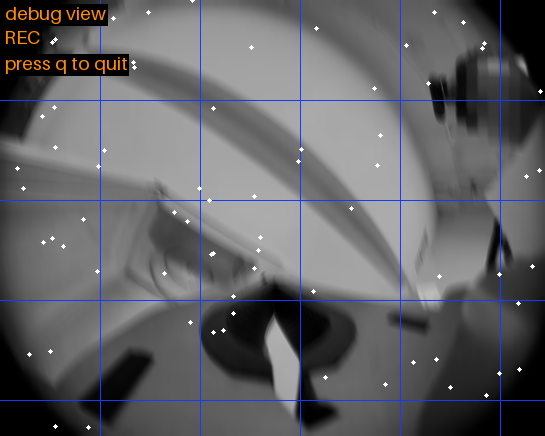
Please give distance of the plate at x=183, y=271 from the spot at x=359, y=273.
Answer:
Best guess: 117.5 cm.
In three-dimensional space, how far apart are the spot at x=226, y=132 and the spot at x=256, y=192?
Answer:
Estimated: 35.9 cm.
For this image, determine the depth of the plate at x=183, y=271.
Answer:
Roughly 35.0 cm.
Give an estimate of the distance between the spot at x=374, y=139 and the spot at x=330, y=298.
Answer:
108.4 cm
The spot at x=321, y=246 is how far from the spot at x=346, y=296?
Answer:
The distance is about 73.3 cm.
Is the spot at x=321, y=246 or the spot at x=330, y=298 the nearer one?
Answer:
The nearer one is the spot at x=330, y=298.
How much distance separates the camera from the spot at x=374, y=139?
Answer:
The depth is 67.4 cm.
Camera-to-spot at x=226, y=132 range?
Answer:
Maybe 56.5 cm.
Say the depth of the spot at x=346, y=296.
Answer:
The camera is 7.0 cm from the spot at x=346, y=296.
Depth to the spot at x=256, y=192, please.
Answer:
Around 62.7 cm.
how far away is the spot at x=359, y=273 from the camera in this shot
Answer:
Its depth is about 89.6 cm.
